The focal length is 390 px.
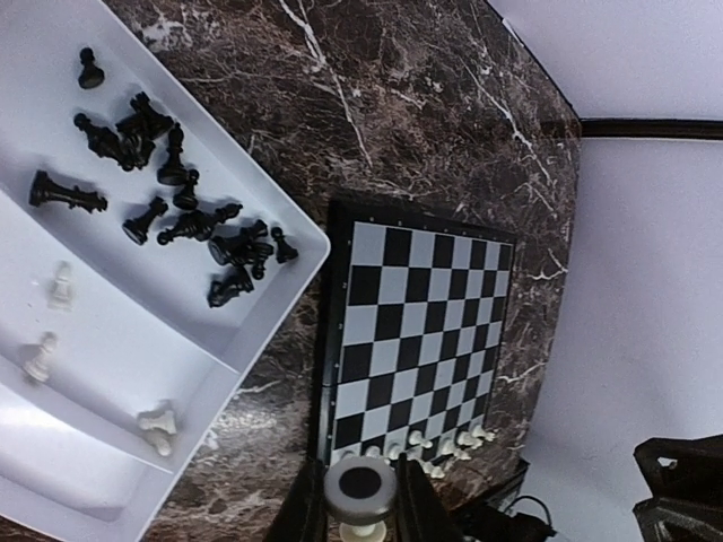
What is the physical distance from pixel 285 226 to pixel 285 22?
153mm

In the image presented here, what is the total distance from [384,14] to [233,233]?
240mm

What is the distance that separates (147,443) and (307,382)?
0.442 ft

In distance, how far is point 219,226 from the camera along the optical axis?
0.770 ft

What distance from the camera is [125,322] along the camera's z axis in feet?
0.671

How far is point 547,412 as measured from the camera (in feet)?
2.296

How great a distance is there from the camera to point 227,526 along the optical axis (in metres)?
0.267

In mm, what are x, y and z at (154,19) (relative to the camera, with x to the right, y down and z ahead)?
(-123, -157, 184)

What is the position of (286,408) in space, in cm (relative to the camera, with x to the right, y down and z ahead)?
(-5.2, 10.7, 29.2)

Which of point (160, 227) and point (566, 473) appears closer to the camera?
point (160, 227)

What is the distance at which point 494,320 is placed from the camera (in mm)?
445

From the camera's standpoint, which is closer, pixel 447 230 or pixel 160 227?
pixel 160 227

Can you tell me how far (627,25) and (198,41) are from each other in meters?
0.536

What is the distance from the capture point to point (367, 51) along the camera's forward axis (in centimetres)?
29.1

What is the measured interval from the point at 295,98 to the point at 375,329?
0.191 metres

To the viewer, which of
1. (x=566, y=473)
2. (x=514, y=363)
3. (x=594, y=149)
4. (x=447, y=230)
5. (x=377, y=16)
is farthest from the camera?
(x=594, y=149)

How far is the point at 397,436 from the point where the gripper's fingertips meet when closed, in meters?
0.291

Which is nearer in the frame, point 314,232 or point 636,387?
point 314,232

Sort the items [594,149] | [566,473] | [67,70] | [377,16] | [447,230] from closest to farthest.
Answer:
[67,70] → [377,16] → [447,230] → [566,473] → [594,149]

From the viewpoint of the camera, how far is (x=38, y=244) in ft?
0.541

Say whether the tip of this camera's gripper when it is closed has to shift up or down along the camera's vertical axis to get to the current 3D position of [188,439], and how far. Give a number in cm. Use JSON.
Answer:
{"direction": "down", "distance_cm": 5.1}

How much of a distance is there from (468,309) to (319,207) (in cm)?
20.9

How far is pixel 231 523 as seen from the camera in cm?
26.8

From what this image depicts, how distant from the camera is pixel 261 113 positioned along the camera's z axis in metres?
0.244

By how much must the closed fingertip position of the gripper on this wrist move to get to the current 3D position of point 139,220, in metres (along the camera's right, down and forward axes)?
(-0.122, -0.083, 0.102)

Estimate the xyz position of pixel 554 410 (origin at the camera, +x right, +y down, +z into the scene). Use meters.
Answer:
(0.415, 0.283, 0.689)

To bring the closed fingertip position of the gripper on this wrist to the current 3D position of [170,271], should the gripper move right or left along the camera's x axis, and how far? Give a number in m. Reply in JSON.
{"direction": "left", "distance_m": 0.113}
